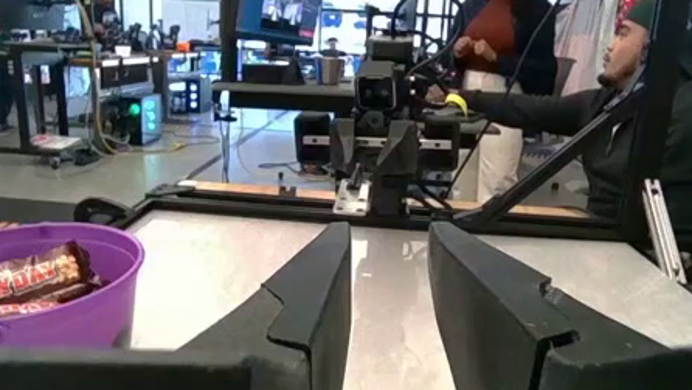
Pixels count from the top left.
How far is the surface at (x=86, y=255) from where the picture was taken? Report lengths in millimetres. -> About 376 millimetres.
Camera-to-surface at (x=106, y=56) range? Report lengths in millimetres. -> About 4488 millimetres.
How far into the scene is the surface at (x=545, y=243), counting from the camera? Report lengths in millimetres. -> About 717 millimetres.
Measure the straight-line distance from the surface at (x=545, y=243) to the surface at (x=86, y=255). Report lengths in millimetres. -> About 586 millimetres.
Tell me by how much the surface at (x=315, y=143) is farther from the camera than the surface at (x=554, y=337). Report lengths in millimetres. -> About 546 millimetres.
In this picture, how far from the camera is the surface at (x=114, y=140)? Report lengths in millimetres. -> About 4521 millimetres.
Please report the distance between the lens and the surface at (x=255, y=137). Report lengths in millimetres. -> About 4771 millimetres.
Quick check: how far is the surface at (x=554, y=337) from the surface at (x=255, y=137)? Report lengths in millimetres. -> About 4826 millimetres.
